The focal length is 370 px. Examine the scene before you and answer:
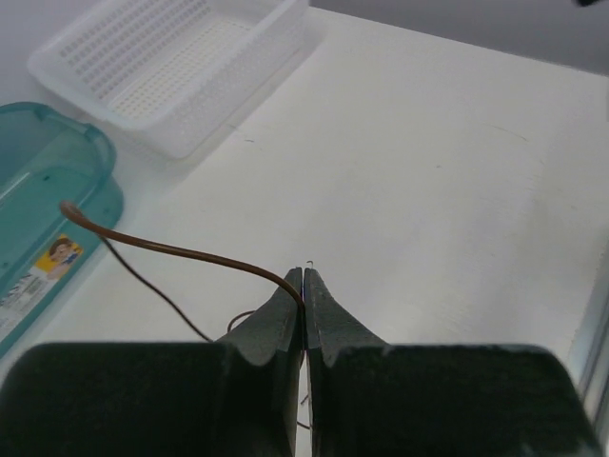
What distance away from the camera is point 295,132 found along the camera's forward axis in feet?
1.607

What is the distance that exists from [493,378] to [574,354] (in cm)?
37.0

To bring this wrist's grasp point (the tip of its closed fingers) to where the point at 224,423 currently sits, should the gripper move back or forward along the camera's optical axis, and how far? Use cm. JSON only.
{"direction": "back", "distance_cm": 11.8}

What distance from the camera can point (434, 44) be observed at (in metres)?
0.527

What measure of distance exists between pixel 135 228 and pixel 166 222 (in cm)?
3.9

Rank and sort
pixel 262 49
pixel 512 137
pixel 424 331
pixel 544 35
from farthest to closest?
pixel 544 35 → pixel 262 49 → pixel 512 137 → pixel 424 331

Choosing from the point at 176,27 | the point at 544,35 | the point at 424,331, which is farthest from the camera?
the point at 176,27

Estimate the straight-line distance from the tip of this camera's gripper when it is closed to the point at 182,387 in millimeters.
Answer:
118

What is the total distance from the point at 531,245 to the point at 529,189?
67 millimetres

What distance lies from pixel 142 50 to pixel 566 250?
0.640m

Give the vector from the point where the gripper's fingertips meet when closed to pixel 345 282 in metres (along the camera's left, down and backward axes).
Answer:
(-0.057, 0.028, -0.228)

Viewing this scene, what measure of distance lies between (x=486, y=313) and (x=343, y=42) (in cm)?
44.6

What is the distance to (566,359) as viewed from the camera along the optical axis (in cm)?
30.9

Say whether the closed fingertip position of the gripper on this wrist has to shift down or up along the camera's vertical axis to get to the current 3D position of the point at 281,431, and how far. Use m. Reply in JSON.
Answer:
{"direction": "down", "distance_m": 0.017}

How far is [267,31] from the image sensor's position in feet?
1.485

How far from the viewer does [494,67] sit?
48.4 centimetres

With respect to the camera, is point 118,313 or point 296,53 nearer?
point 118,313

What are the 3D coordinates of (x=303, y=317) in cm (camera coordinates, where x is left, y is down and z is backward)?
(-0.3, 2.1, -10.0)

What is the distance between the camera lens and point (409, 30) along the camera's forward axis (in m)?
0.551

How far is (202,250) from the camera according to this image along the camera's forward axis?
16.88 inches

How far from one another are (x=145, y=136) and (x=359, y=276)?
0.897 feet

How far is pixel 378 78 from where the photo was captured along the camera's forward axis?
51.3 cm

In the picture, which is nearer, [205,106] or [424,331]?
[424,331]

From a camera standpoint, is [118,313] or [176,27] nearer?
[118,313]

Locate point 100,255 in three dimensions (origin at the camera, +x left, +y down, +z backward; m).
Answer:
(0.228, 0.021, -0.451)

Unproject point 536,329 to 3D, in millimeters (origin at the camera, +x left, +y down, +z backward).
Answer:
(-220, 82, -324)

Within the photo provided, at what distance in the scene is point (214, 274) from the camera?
411 mm
